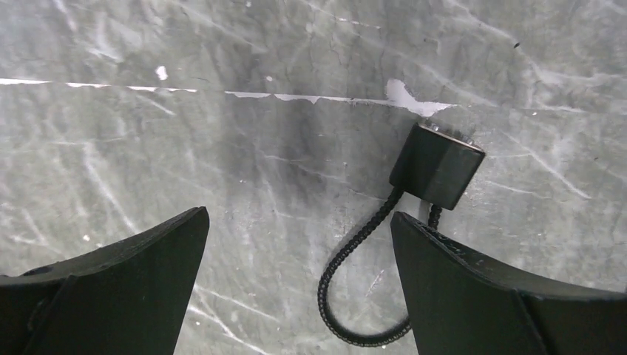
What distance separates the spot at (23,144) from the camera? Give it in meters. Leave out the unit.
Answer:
0.202
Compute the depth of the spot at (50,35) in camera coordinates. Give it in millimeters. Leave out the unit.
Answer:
178
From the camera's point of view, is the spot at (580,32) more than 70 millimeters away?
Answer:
Yes.
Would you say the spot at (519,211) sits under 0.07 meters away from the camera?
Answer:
No.
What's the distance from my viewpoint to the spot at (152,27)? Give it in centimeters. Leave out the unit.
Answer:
16.7
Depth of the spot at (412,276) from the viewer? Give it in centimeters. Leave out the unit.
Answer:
12.1
